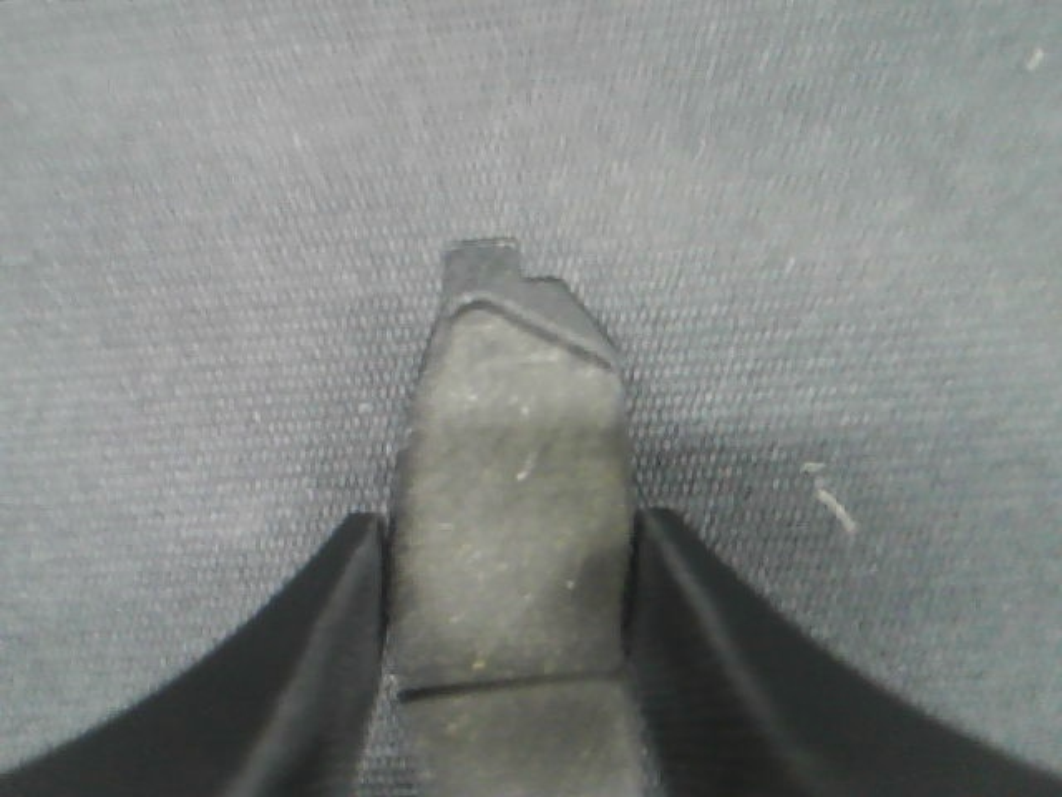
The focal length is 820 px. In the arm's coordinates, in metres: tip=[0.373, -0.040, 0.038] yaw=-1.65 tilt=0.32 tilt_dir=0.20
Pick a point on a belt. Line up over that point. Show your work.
Belt: pixel (518, 515)
Going straight down, the gripper lands at: (513, 565)
Gap right in the picture ≈ 0.001 m
Gap up in the picture ≈ 0.008 m
Picture right, in the arm's axes = (cos(yaw), sin(yaw)) = (cos(-1.65), sin(-1.65)) = (-0.079, -0.997)
Picture up, in the arm's axes = (-sin(yaw), cos(yaw)) = (0.997, -0.079)
Move = gap right · picture right + gap up · picture up = 0.001 · (-0.079, -0.997) + 0.008 · (0.997, -0.079) = (0.008, -0.002) m
Target = tip + move = (0.373, -0.040) + (0.008, -0.002) = (0.381, -0.042) m
Distance to move = √(0.008² + (-0.002)²) = 0.008 m
Lined up before moving (within 0.02 m)? 0.008 < 0.02, so yes
